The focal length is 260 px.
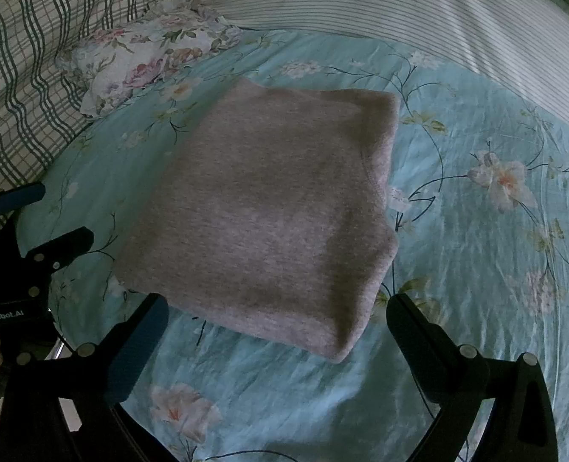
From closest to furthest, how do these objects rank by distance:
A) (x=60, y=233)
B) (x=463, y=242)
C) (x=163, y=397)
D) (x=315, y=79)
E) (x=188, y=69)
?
1. (x=163, y=397)
2. (x=463, y=242)
3. (x=60, y=233)
4. (x=315, y=79)
5. (x=188, y=69)

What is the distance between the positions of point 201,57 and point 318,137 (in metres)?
0.469

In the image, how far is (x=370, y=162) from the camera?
212 mm

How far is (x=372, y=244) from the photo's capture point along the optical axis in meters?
0.175

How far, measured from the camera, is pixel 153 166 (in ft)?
1.051

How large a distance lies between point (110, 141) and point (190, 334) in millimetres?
391

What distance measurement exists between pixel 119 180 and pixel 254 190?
231 millimetres

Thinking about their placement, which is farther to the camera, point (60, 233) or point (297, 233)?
point (60, 233)

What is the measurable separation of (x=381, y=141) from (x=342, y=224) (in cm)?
9.7

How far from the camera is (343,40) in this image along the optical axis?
42.9 cm

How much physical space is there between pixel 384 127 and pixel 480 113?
25.3 cm

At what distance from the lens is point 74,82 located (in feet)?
1.264

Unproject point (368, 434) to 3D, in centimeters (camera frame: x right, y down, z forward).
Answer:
(6.1, 14.6, 13.8)

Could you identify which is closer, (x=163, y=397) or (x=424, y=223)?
(x=163, y=397)

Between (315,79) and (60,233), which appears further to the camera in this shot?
(315,79)

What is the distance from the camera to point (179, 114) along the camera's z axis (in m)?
0.388

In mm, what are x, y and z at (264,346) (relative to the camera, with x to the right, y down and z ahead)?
(-15, 89, 187)

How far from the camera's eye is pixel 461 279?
192 millimetres

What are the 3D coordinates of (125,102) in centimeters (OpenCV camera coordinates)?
(-35.4, -28.5, 45.4)

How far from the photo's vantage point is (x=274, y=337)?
175 mm

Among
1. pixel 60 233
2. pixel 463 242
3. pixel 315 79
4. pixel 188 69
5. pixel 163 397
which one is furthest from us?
pixel 188 69

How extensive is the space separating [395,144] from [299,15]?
42.5 cm

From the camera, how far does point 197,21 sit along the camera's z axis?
1.622 feet
